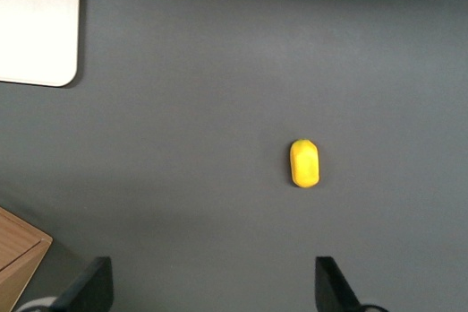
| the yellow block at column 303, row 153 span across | 43mm |
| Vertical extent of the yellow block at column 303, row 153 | 45mm |
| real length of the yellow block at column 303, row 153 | 78mm |
